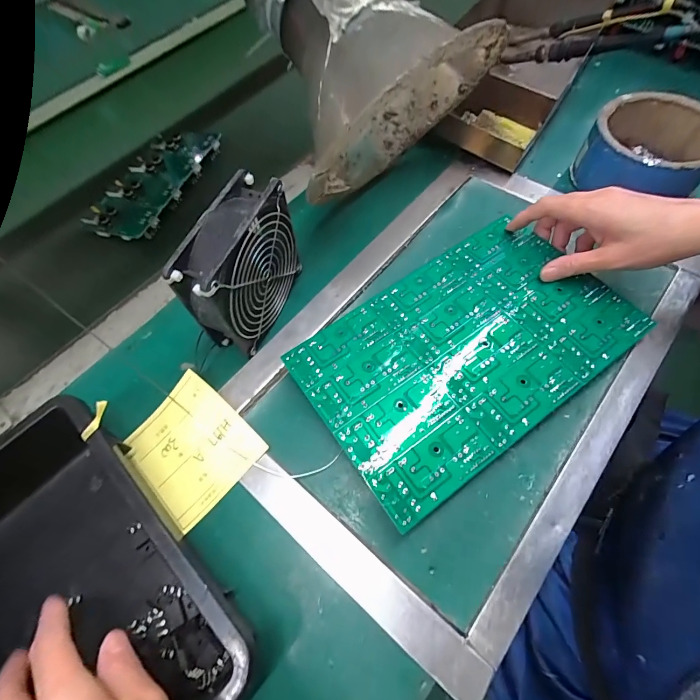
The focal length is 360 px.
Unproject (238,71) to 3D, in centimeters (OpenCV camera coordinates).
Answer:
(-21.4, -53.4, 69.3)

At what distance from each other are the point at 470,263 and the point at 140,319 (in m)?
0.350

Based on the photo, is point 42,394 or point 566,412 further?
point 42,394

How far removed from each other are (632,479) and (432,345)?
22.6cm

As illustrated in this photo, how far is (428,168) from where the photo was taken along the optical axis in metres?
0.488

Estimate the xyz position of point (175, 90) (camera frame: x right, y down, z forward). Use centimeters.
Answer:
(-37.0, -55.0, 76.5)

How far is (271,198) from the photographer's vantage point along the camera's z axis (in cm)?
28.9

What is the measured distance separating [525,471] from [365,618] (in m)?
0.166

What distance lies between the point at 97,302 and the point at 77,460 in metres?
0.218

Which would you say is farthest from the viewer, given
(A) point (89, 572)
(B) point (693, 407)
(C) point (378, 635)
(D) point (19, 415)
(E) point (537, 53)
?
(B) point (693, 407)

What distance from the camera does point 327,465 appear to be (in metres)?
0.304

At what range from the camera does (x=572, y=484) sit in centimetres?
28.4

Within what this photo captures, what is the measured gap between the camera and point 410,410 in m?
0.298

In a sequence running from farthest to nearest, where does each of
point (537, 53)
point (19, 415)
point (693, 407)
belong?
point (693, 407) > point (537, 53) > point (19, 415)

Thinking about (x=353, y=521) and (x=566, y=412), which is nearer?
(x=353, y=521)

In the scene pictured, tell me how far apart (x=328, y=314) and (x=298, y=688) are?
29.2 centimetres

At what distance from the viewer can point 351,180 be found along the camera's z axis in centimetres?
42.3

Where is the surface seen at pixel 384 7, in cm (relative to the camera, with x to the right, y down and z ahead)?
(2.7, -27.3, 28.8)

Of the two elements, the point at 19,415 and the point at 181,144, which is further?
the point at 181,144

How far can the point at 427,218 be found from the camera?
42.1 cm

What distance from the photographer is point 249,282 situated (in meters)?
0.295

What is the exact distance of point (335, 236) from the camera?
44.8cm

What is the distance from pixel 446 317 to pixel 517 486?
0.153m
